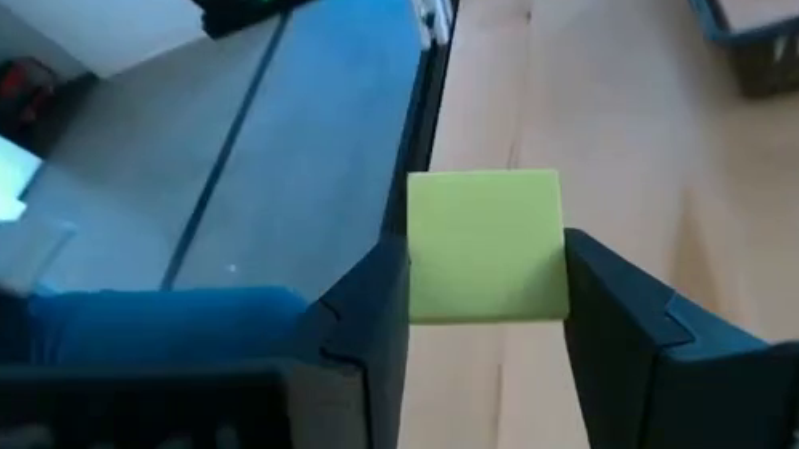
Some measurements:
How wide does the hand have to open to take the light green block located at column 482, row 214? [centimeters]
3.0 centimeters.
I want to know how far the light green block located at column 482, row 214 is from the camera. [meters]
0.102 meters.
